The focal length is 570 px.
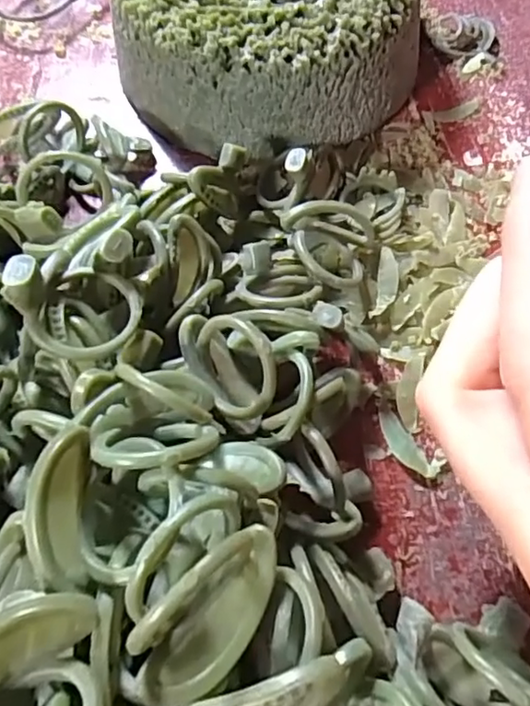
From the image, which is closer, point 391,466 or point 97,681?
point 97,681

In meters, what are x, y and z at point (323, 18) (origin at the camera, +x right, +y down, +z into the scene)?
(0.017, -0.099, 0.151)

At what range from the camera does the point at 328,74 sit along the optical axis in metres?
0.16

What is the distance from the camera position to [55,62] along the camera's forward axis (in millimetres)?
205

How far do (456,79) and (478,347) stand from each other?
13.5 cm

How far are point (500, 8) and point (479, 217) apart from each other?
4.34 inches

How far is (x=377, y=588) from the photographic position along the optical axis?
138 mm

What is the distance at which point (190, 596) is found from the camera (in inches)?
4.46

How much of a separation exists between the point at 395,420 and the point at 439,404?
0.04 meters

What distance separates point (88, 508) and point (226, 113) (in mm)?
115

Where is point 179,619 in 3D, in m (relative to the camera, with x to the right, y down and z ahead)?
(-0.013, 0.043, 0.112)

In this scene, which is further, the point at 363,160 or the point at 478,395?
the point at 363,160

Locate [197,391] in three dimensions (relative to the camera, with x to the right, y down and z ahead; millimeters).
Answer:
(-13, 7, 130)

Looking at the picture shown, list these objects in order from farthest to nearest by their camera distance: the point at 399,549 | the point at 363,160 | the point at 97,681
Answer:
the point at 363,160 → the point at 399,549 → the point at 97,681

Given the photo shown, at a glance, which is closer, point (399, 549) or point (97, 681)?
point (97, 681)

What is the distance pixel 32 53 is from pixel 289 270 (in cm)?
13.8

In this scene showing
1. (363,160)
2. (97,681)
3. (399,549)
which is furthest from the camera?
(363,160)

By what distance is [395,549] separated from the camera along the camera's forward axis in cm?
14.8

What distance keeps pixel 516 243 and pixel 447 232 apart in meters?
0.07

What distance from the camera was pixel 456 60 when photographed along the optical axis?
19.5 centimetres

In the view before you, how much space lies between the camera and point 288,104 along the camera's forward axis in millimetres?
163

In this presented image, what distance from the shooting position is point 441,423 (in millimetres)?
115

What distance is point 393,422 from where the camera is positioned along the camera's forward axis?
0.16 meters
